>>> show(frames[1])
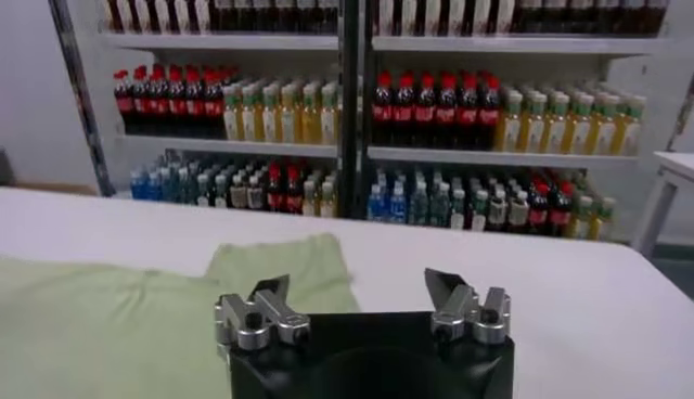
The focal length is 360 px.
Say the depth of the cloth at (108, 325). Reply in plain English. From where the picture was taken, the cloth at (108, 325) is about 36.6 cm away.
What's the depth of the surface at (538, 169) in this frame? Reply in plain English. From the look of it, the surface at (538, 169) is 137.7 cm from the camera.
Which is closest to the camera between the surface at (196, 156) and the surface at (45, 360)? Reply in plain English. Of the surface at (196, 156) and the surface at (45, 360), the one in front from the camera's view is the surface at (45, 360).
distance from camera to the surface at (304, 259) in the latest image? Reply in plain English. Measured from the camera, the surface at (304, 259) in the latest image is 47.8 cm away.
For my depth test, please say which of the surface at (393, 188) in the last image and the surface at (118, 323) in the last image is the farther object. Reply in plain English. For the surface at (393, 188) in the last image versus the surface at (118, 323) in the last image, the deeper object is the surface at (393, 188) in the last image.
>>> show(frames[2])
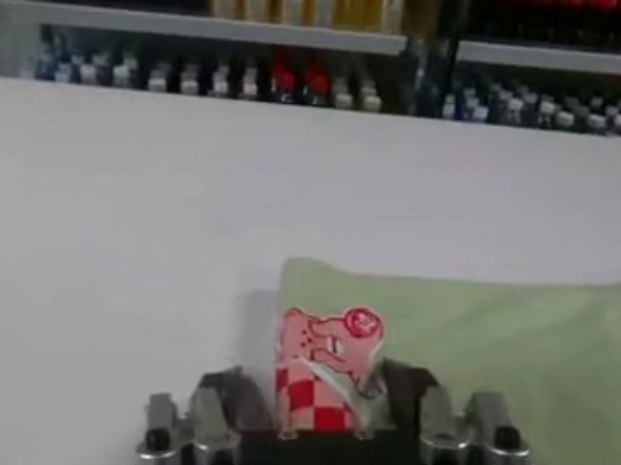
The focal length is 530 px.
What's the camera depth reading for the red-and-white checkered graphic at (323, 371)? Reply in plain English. From where the picture was taken, the red-and-white checkered graphic at (323, 371) is about 24.3 cm away.
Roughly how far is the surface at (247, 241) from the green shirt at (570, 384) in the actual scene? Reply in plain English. The surface at (247, 241) and the green shirt at (570, 384) sit about 19.2 cm from each other.
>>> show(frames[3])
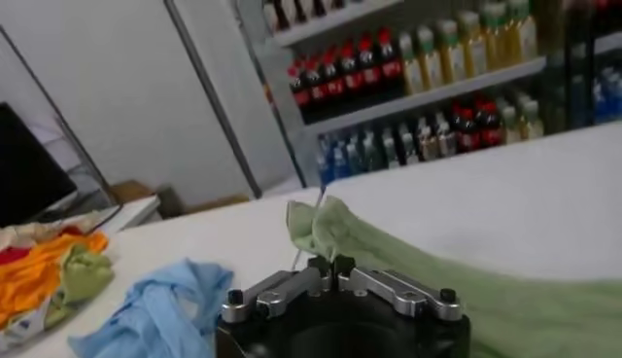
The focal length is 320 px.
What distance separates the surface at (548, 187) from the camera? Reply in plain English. The surface at (548, 187) is at a depth of 40.1 cm.
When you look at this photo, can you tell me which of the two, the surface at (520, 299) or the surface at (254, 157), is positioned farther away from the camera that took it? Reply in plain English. Of the two, the surface at (520, 299) and the surface at (254, 157), the farther is the surface at (254, 157).
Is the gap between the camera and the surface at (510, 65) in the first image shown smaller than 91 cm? No
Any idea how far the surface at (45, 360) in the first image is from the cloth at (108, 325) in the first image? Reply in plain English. A straight line from the surface at (45, 360) in the first image to the cloth at (108, 325) in the first image would be 5.4 cm long.
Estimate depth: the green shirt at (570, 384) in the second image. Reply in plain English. From the lens, the green shirt at (570, 384) in the second image is about 26.4 cm away.
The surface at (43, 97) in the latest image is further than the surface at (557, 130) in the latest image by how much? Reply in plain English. Relative to the camera, the surface at (43, 97) in the latest image is deeper than the surface at (557, 130) in the latest image by 109.3 cm.
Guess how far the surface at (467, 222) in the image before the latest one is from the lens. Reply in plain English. The distance from the camera to the surface at (467, 222) in the image before the latest one is 38.5 cm.
